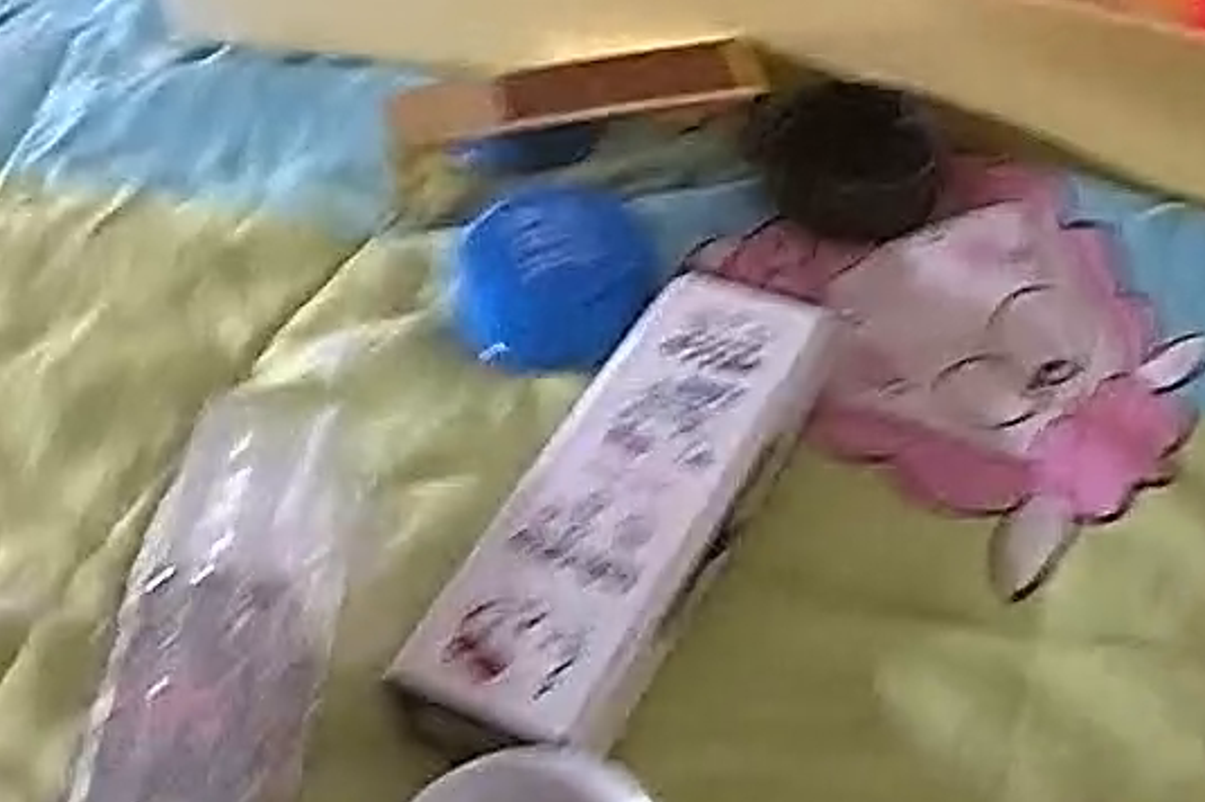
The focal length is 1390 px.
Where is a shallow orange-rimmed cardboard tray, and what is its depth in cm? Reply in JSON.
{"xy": [960, 41], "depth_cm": 21.1}
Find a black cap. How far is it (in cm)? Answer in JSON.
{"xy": [845, 156], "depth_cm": 21.7}
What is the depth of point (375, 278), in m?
0.21
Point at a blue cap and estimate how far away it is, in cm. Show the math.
Location: (543, 269)
Edge pixels: (483, 359), (609, 195)
Size in the image = √((609 − 483)² + (359 − 195)²) = 207 px
Physical size ≈ 3.1 cm
Depth = focal length × physical size ÷ size in the image = 1390 × 3.1 ÷ 207 = 20.8 cm
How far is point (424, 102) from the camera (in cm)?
21.5
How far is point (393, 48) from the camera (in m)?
0.25
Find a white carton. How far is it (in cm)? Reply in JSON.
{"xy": [634, 503], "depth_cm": 16.7}
